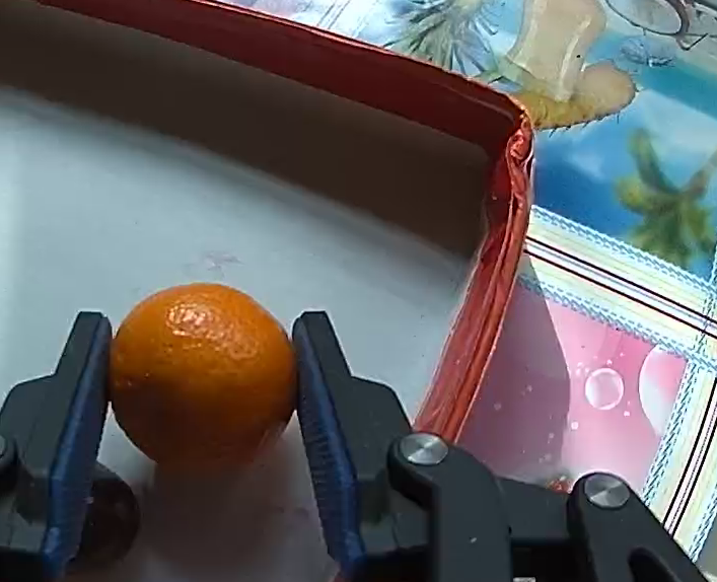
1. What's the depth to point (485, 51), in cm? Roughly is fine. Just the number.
17
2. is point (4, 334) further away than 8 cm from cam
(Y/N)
Y
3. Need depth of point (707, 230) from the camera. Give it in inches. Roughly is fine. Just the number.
6
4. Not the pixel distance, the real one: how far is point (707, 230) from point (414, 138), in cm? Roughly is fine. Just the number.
9
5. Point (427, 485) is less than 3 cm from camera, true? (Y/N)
N
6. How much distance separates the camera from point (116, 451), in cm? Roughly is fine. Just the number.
13
